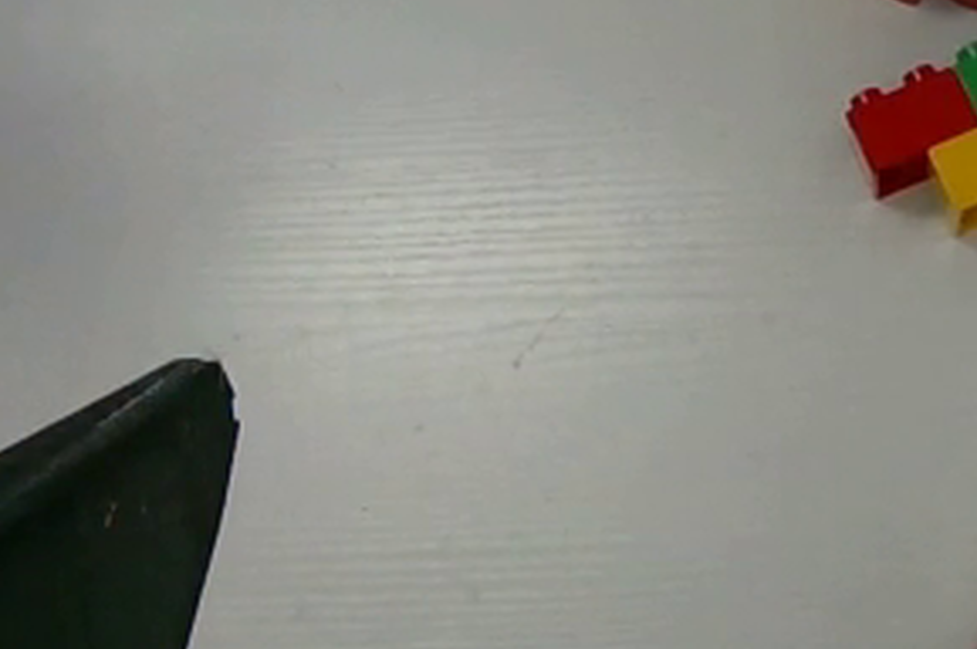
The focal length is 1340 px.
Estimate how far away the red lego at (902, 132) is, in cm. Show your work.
Real size: about 3.1 cm
Edges: (860, 151), (968, 103)
Size in pixels = sqrt((968 - 860)^2 + (151 - 103)^2) = 118 px
Depth = focal length * real size / size in pixels = 1340 * 3.1 / 118 = 35.2 cm
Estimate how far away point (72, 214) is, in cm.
44.4
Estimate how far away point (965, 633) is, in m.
0.353
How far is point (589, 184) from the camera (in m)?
0.407
